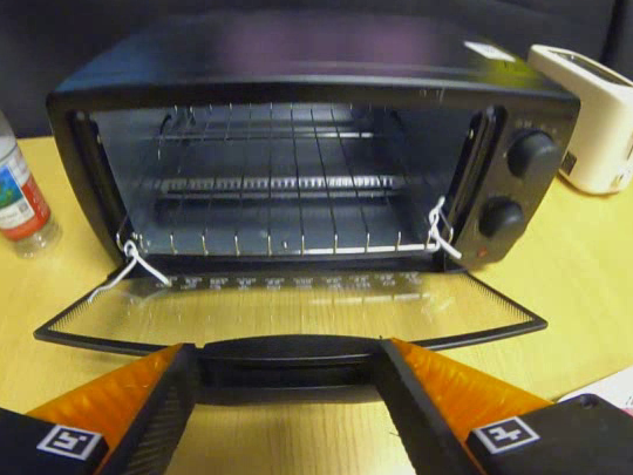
Straight-line distance, the spot at pixel (565, 184) to the white toaster located at (603, 116)? Give it in cm. Return JSON.
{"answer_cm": 12.3}

Check whether the distance from the camera to the spot at pixel (490, 19) is below 100 centimetres. Return JSON.
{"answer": true}

Depth comparison between the spot at pixel (565, 184) and the white toaster located at (603, 116): which is farther? Return JSON.
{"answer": "spot at pixel (565, 184)"}

